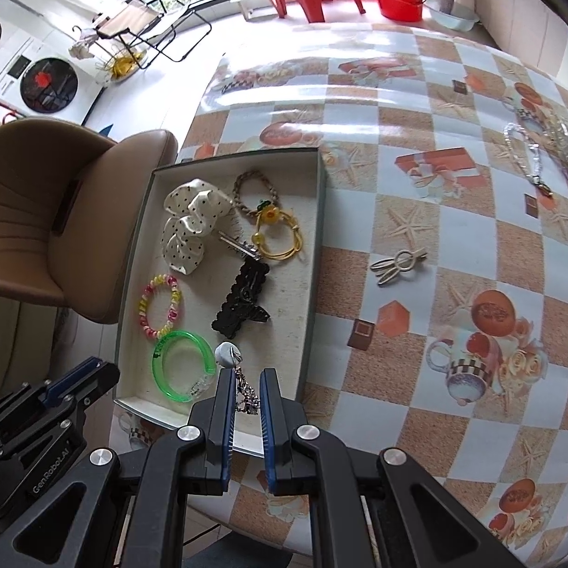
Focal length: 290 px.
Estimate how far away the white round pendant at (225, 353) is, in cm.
13.5
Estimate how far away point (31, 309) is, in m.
1.031
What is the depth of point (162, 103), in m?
1.249
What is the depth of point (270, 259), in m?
0.275
